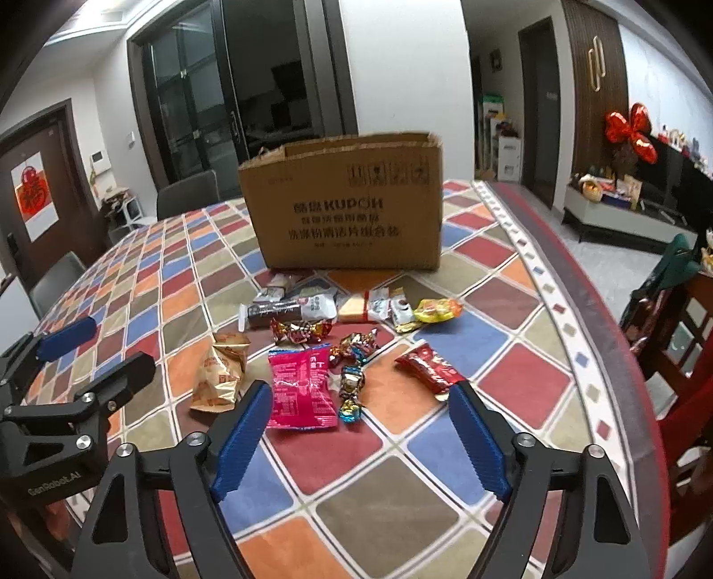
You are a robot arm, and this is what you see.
range delta pixel (288, 129) minus pixel (149, 313)	2650 mm
farther target (pixel (278, 419), pixel (304, 364))	pixel (304, 364)
the pink packet at (300, 387) range from camera	196 mm
pixel (370, 371) z distance from camera	225 mm
pixel (350, 492) z-depth	150 mm
pixel (370, 371) distance from the pink packet at (300, 387)	61 mm
depth to pixel (176, 475)	51 mm
direct distance pixel (304, 364)–pixel (149, 313)	318 mm
